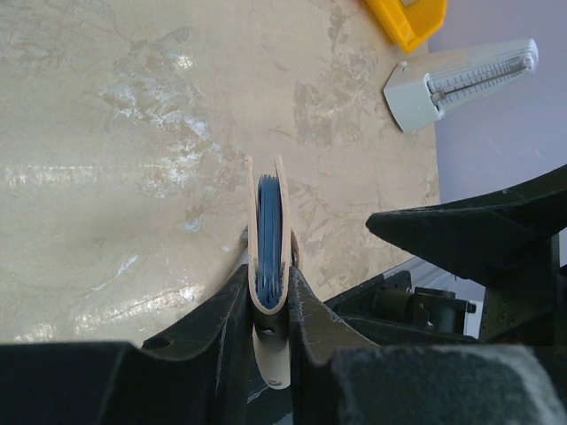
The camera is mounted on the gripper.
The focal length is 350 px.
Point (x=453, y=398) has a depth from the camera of 1.2 in.
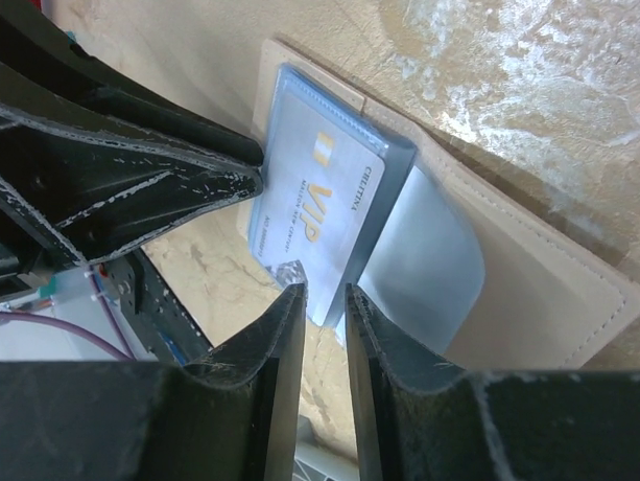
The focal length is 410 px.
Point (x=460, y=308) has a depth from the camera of 5.5 in.
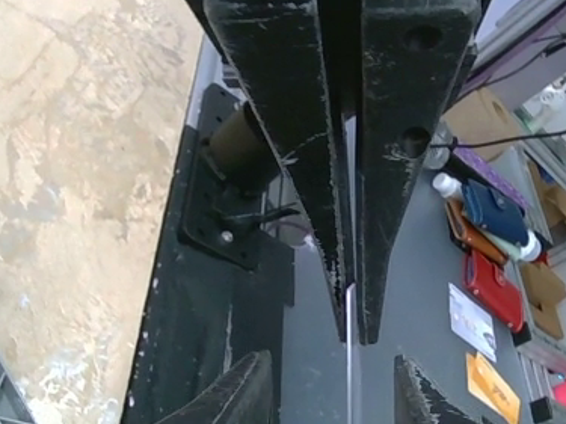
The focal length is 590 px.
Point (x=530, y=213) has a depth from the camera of 42.2 in.
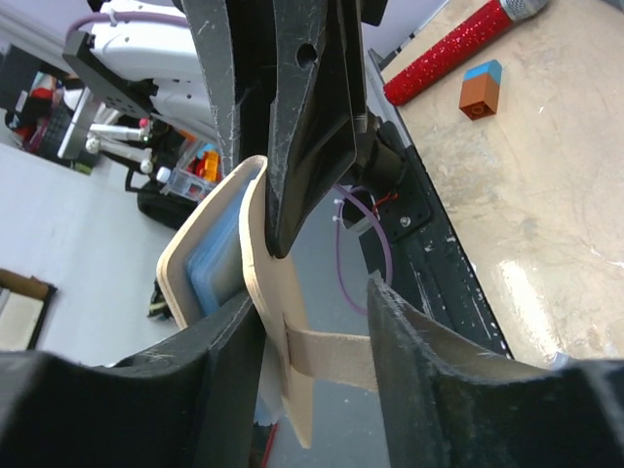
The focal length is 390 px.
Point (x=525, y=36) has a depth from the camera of 17.9 in.
